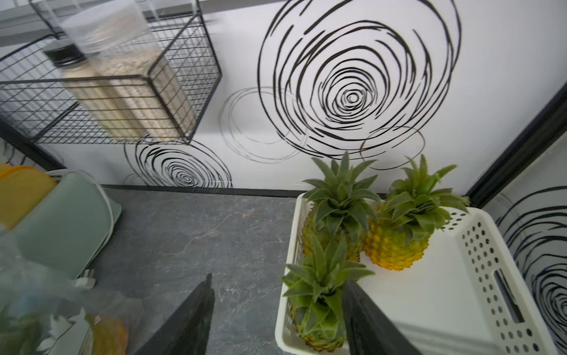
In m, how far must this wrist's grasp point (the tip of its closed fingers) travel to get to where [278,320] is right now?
0.250

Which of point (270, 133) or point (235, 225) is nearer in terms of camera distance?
point (270, 133)

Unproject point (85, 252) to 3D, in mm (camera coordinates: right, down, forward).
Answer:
(-451, 166, 462)

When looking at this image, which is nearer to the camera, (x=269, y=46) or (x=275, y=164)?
(x=269, y=46)

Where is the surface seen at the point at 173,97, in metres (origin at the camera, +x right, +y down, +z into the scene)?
(-0.115, -0.082, 0.219)

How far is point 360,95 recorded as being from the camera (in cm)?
35.5

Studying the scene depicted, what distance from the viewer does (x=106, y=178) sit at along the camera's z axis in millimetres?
669

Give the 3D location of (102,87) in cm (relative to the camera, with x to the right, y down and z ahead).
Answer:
(-18.0, -8.5, 20.3)

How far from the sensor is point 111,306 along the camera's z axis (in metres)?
0.353

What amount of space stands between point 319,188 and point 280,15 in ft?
0.788

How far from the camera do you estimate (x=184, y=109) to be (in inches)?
9.39

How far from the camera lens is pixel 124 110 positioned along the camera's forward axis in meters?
0.223

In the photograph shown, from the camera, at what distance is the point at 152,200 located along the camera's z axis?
23.37 inches

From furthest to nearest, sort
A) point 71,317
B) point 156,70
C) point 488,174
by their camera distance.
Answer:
point 488,174
point 71,317
point 156,70

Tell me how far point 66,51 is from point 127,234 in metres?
0.469

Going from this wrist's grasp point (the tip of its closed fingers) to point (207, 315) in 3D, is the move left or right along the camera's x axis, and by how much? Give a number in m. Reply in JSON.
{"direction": "left", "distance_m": 0.032}

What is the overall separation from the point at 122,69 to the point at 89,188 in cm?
44.1

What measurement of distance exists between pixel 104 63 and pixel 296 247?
1.148 ft

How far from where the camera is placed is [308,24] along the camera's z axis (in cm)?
29.2

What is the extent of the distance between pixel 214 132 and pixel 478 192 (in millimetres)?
611

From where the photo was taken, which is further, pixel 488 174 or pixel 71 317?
pixel 488 174

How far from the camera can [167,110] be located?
0.210m

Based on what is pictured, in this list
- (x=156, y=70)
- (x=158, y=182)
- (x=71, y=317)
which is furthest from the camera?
(x=158, y=182)

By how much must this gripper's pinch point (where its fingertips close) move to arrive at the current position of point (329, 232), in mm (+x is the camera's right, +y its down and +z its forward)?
(69, 21, 175)

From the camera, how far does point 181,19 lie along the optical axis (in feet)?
0.935

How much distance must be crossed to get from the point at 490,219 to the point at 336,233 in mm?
298

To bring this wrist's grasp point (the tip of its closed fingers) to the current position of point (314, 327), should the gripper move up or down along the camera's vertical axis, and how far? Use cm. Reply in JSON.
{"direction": "down", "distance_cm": 9.4}
